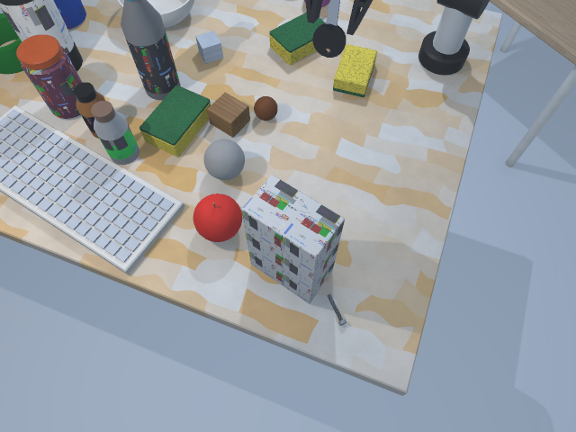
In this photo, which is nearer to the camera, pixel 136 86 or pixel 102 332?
pixel 136 86

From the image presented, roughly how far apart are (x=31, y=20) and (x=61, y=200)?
289mm

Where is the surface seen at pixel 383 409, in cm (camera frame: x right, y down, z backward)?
(24.4, 49.4, -117.6)

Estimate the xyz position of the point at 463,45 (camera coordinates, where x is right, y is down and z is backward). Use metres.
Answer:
(0.310, -0.302, -0.817)

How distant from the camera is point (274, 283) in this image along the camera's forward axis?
0.644m

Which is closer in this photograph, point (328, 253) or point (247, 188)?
point (328, 253)

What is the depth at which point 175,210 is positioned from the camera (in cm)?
68.3

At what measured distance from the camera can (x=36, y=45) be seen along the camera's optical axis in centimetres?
68.7

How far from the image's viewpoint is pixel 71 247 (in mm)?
669

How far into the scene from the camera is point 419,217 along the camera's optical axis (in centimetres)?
69.4

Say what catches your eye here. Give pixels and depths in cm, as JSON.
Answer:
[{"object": "jar", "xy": [50, 73], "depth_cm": 69.0}, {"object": "block", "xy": [210, 47], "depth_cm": 81.5}]

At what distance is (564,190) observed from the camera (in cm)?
148.6

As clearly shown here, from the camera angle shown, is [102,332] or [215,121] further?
[102,332]

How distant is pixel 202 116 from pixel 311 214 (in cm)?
33.7

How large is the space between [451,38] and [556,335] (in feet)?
3.016

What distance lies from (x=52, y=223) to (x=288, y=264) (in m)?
0.366

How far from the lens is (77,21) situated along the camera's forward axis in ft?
2.874

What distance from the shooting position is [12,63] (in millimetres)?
812
